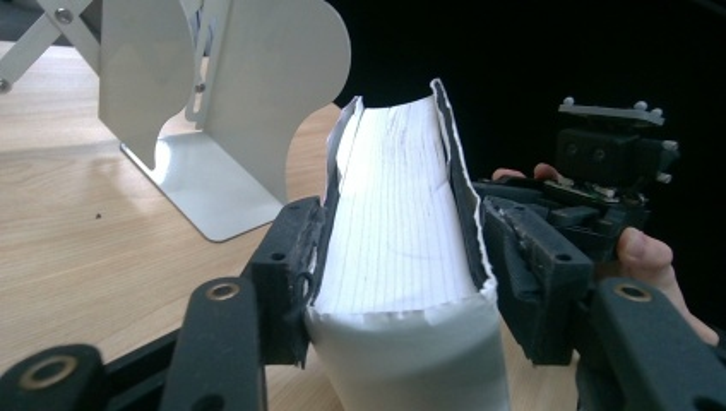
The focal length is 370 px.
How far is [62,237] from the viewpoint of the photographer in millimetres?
231

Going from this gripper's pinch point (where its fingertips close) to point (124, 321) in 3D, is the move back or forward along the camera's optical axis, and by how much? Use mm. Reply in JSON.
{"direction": "forward", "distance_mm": 97}

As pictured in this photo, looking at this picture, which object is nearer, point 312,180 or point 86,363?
point 86,363

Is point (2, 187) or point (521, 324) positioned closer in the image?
point (521, 324)

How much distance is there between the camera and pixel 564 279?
69 mm

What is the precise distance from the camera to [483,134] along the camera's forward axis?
112.1cm

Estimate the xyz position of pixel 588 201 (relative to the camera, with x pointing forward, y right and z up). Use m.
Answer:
(0.239, 0.145, 0.003)

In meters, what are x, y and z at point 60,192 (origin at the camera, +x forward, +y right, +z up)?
(0.255, -0.210, 0.009)

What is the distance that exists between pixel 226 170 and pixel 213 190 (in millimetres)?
36

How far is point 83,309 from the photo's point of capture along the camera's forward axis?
0.206 metres

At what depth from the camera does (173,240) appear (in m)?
0.268

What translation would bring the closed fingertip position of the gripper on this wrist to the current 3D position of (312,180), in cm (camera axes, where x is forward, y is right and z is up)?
(29.5, -6.5, 3.5)

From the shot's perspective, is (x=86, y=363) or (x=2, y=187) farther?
(x=2, y=187)

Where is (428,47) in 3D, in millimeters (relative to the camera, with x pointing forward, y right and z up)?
(1137, 201, 487)

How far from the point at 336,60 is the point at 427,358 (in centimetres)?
24.4

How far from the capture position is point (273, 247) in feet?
0.257

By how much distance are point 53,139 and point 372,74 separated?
1.085 metres

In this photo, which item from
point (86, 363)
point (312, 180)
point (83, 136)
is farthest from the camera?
point (312, 180)

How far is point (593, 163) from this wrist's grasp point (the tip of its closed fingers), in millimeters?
193

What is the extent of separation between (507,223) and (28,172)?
1.037ft

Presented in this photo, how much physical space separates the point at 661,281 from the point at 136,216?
363 millimetres

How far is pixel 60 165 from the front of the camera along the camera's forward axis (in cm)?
27.2

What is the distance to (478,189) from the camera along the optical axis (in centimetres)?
25.5

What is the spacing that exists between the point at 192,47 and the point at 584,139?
25.4 cm

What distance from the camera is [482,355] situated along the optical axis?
7.4cm

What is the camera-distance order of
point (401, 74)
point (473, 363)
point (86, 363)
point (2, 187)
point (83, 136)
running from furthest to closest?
1. point (401, 74)
2. point (83, 136)
3. point (2, 187)
4. point (473, 363)
5. point (86, 363)

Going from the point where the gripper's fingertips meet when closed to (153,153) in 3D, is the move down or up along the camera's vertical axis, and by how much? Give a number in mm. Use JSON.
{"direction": "up", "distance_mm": 46}
